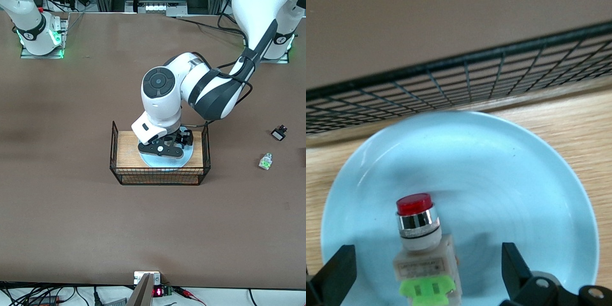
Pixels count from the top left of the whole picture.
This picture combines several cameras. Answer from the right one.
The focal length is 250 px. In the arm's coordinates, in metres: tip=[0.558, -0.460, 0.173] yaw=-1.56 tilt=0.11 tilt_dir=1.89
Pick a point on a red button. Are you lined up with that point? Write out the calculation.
Red button: pixel (421, 245)
Going straight down, the gripper lands at: (430, 249)
Gap right in the image ≈ -0.004 m
Gap up in the image ≈ 0.006 m
Image right, in the arm's axes = (cos(yaw), sin(yaw)) = (cos(-1.56), sin(-1.56)) = (0.011, -1.000)
Image up, in the arm's axes = (-sin(yaw), cos(yaw)) = (1.000, 0.011)
Move = gap right × image right + gap up × image up = -0.004 × (0.011, -1.000) + 0.006 × (1.000, 0.011) = (0.006, 0.004) m
Target = tip + move = (0.558, -0.460) + (0.006, 0.004) = (0.564, -0.456) m
Length of the move = √(0.006² + 0.004²) = 0.007 m
Lined up (within 0.02 m)? 0.007 < 0.02, so yes
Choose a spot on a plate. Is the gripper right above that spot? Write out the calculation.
Plate: pixel (514, 191)
Going straight down, the gripper lands at: (430, 249)
Gap right in the image ≈ 0.057 m
Gap up in the image ≈ 0.034 m
Image right, in the arm's axes = (cos(yaw), sin(yaw)) = (cos(-1.56), sin(-1.56)) = (0.011, -1.000)
Image up, in the arm's axes = (-sin(yaw), cos(yaw)) = (1.000, 0.011)
Move = gap right × image right + gap up × image up = 0.057 × (0.011, -1.000) + 0.034 × (1.000, 0.011) = (0.035, -0.057) m
Target = tip + move = (0.558, -0.460) + (0.035, -0.057) = (0.593, -0.517) m
Length of the move = √(0.035² + (-0.057)²) = 0.067 m
Lined up (within 0.02 m)? 0.067 ≥ 0.02, so no
